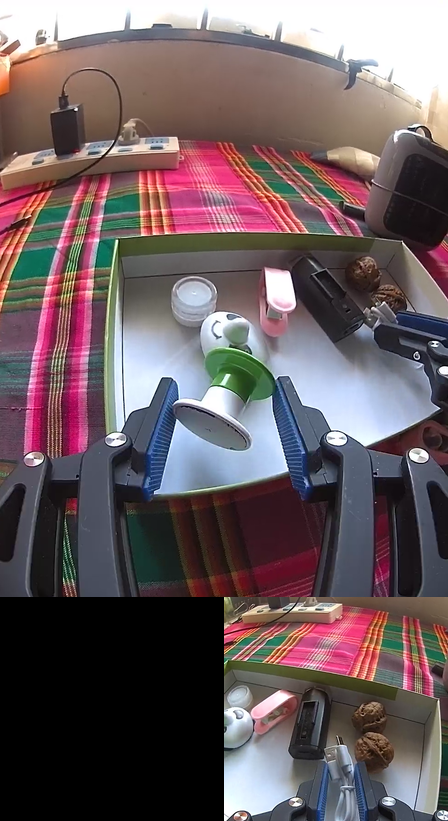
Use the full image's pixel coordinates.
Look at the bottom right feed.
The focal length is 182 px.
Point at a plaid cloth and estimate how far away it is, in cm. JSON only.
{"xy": [340, 641], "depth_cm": 26.7}
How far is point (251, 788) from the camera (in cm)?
12.7
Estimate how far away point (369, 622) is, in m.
0.328
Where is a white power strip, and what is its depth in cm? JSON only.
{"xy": [293, 612], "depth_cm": 32.5}
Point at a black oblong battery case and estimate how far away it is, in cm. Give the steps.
Position in the image: (310, 726)
Opposite edges: (296, 721), (328, 727)
Apparent span = √((328 - 296)² + (727 - 721)²) = 33 px
True span ≈ 2.7 cm
Distance from the camera = focal length × true span / apparent span = 182 × 2.7 / 33 = 14.9 cm
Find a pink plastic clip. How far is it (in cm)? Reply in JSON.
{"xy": [274, 710], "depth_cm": 15.5}
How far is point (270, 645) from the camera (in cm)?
27.1
